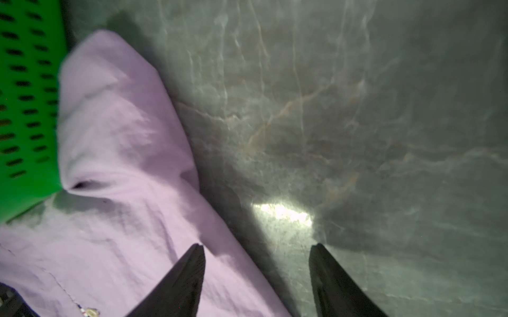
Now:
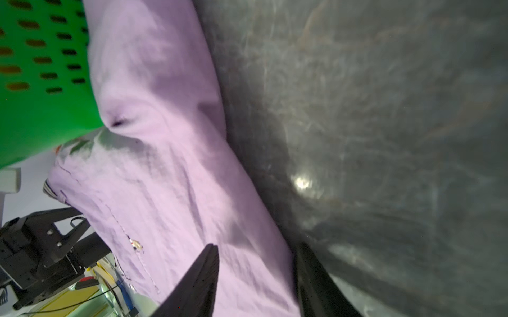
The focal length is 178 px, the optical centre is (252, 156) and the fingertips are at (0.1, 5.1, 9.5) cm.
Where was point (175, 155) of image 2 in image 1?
[151, 210]
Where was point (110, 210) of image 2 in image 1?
[56, 278]
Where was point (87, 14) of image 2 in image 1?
[61, 102]
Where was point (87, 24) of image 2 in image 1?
[58, 109]
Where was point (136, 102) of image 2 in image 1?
[118, 173]
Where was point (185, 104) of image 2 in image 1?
[170, 175]
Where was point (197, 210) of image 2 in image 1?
[175, 256]
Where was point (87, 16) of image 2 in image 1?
[61, 103]
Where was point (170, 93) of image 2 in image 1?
[158, 169]
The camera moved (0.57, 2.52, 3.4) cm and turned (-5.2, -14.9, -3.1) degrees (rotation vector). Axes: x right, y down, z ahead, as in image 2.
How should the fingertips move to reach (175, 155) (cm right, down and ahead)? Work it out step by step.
Match in image 1: (151, 210)
Lens distortion: small, but non-square pixels can throw off triangulation
Depth by eye ≈ 11.0 cm
Right of the camera = (x - centre x) · depth / focal length = (175 - 252) · 11.0 / 178 = -4.8 cm
Down from the camera = (y - centre y) · depth / focal length = (155 - 156) · 11.0 / 178 = -0.1 cm
From the fingertips = (right, down, depth) - fingertips = (-4.8, -0.1, 11.0) - (0.1, 5.1, 9.5) = (-4.9, -5.2, 1.5) cm
Between the fingers? no
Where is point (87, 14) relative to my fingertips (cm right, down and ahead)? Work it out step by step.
Match in image 1: (61, 102)
Lens distortion: small
With the camera's turn undone = (61, 102) rotated by (5.2, 14.9, 3.1) degrees = (139, 89)
Disparity in y = 89 - 14 = 75 px
Pixels from centre = 89 - 156 = -67 px
Depth = (focal length · move down - pixels from centre · move ahead) / disparity = (178 · 2.52 - (-67) · 3.4) / 75 = (448.56 - (-227.8)) / 75 = 676.36 / 75 = 9.0 cm
Right of the camera ≈ -8.4 cm
Down from the camera ≈ -6.7 cm
From the fingertips = (right, down, depth) - fingertips = (-8.4, -6.7, 9.0) - (0.1, 5.1, 9.5) = (-8.5, -11.8, -0.5) cm
Between the fingers? no
